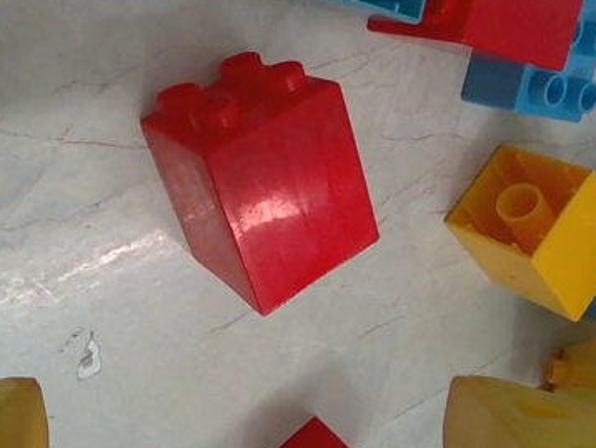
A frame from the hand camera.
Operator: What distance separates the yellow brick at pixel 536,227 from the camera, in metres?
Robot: About 0.181 m
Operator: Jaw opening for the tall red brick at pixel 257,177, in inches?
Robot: About 1.7 in
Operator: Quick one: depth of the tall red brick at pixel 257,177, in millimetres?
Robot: About 122 mm
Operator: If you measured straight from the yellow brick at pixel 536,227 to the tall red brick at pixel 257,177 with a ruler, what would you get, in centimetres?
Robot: About 10.0 cm
